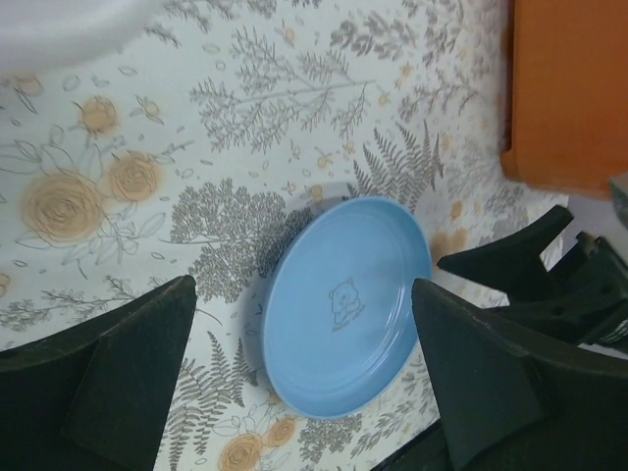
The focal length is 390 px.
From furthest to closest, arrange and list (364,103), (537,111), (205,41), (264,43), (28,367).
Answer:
(537,111), (364,103), (264,43), (205,41), (28,367)

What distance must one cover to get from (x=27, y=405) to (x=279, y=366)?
10.60 inches

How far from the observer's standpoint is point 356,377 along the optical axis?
0.372m

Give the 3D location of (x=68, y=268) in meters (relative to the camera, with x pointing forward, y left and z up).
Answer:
(0.218, 0.136, -0.017)

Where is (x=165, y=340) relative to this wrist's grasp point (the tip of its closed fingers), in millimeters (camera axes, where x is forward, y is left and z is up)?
(-31, 42, -13)

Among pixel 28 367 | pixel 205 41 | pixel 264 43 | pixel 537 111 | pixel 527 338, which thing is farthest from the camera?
pixel 537 111

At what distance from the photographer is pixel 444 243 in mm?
444

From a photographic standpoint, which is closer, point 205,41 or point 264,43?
point 205,41

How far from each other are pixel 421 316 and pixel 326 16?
25.5 centimetres

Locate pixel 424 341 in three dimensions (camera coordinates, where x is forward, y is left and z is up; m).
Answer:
(0.134, -0.041, -0.036)

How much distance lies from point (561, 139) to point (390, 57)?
0.728 feet

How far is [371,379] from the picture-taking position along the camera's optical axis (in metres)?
0.377

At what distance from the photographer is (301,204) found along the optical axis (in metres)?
0.311

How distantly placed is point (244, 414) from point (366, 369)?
0.424 feet

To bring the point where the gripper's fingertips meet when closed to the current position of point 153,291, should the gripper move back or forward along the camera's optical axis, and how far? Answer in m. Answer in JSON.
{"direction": "back", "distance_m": 0.026}

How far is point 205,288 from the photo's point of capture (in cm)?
27.2

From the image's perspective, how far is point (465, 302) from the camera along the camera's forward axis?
113 millimetres

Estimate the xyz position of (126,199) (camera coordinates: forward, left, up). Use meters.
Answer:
(0.231, 0.109, 0.024)

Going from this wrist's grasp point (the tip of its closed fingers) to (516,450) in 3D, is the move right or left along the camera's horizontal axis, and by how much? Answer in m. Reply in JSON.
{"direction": "right", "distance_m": 0.044}

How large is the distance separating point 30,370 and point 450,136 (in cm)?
42.7

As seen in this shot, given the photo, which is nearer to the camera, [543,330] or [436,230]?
[543,330]

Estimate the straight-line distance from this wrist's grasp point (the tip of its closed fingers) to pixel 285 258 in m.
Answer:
0.139

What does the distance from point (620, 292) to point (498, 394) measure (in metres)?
0.240

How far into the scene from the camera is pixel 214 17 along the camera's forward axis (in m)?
0.243

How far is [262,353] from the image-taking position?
287mm

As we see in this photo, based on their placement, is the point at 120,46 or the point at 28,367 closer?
the point at 28,367

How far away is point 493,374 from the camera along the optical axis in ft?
0.277
